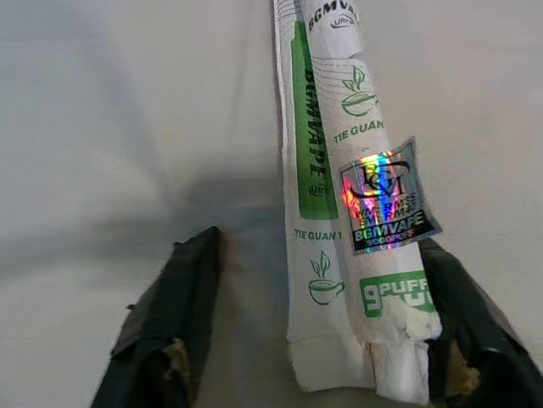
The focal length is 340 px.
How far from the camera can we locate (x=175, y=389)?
0.065 meters

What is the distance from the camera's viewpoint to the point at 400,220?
0.070 m

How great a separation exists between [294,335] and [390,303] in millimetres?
24

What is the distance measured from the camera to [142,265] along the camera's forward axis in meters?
0.091

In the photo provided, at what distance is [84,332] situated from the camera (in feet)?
0.296

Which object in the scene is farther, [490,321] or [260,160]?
[260,160]

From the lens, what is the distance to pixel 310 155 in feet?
0.312

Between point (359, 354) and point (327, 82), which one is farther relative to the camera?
point (327, 82)

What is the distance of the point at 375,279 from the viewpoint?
7.2 cm

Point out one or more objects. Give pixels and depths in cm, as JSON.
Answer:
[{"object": "flattened white-and-green carton", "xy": [338, 195], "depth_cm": 8.3}]

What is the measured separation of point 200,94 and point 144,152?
0.026 m

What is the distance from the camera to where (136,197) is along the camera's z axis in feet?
0.318

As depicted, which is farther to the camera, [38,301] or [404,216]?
[38,301]

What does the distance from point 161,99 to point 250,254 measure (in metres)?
0.056

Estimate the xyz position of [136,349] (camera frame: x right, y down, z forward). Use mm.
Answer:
(-25, 27, 62)

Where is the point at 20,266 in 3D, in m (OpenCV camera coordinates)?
(-0.063, 0.017, 0.085)

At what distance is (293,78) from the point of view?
0.101 metres
